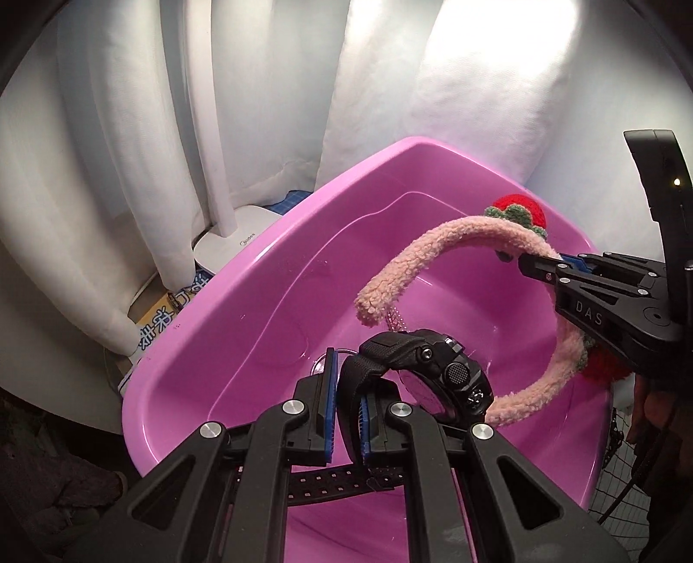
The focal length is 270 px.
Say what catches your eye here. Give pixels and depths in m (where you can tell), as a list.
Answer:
- printed box (160, 325)
- black sport watch (438, 372): 0.092 m
- white appliance (234, 247)
- pink plastic basin (243, 285): 0.129 m
- headband (433, 242): 0.174 m

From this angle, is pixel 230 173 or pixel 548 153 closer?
pixel 548 153

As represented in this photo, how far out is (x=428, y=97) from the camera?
0.212 meters

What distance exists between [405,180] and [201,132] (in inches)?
9.11

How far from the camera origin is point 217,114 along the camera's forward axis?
0.224m

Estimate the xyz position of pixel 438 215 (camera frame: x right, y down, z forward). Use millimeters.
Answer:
(110, -89, 298)

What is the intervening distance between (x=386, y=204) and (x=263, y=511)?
26.3 cm

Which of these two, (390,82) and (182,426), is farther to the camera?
(390,82)

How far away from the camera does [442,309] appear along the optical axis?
13.70 inches

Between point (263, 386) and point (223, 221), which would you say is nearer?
point (263, 386)

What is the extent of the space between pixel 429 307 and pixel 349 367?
26.9cm

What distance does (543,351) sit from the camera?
213mm

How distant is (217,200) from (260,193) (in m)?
0.098

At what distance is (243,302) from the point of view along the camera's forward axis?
13.5cm

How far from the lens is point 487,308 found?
0.340 meters

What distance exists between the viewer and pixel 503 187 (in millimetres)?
233

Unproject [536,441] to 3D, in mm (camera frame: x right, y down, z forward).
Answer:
(153, 122, 146)

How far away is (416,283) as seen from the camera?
14.42 inches
